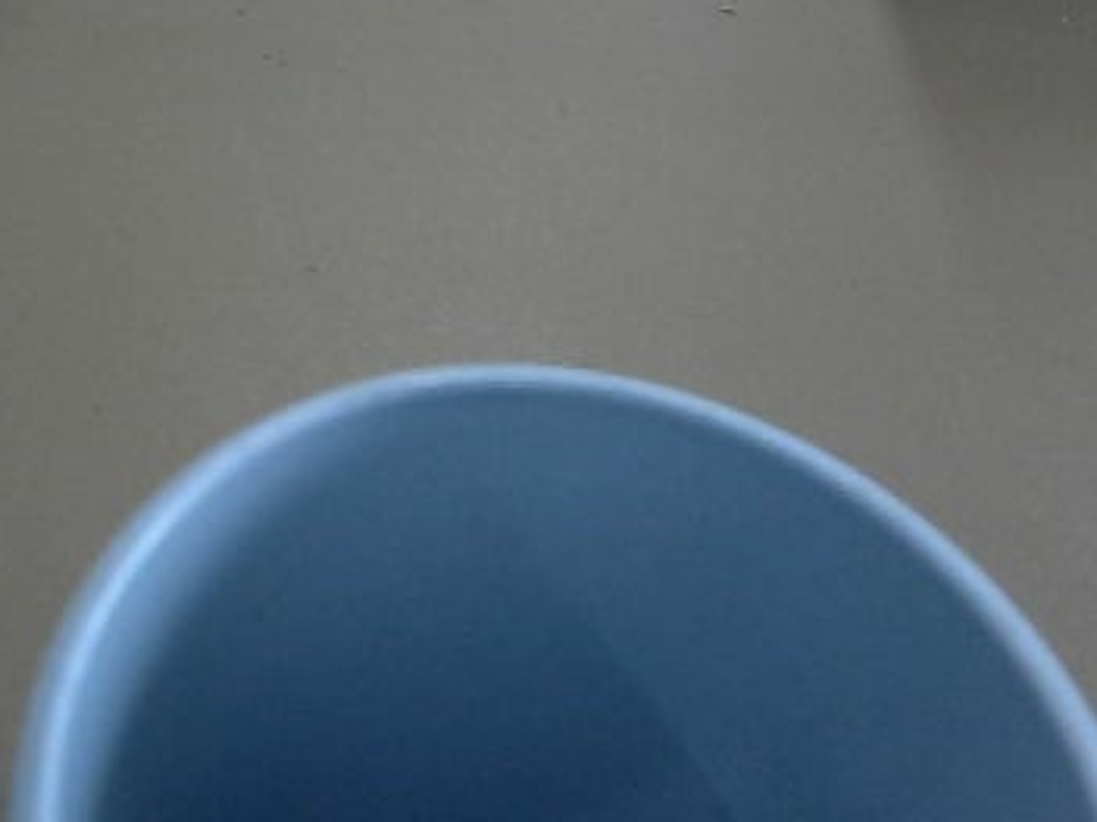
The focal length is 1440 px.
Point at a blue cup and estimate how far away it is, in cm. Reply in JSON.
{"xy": [304, 698], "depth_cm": 17.0}
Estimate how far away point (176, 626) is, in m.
0.151
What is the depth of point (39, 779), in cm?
12.7
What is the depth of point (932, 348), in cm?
34.8
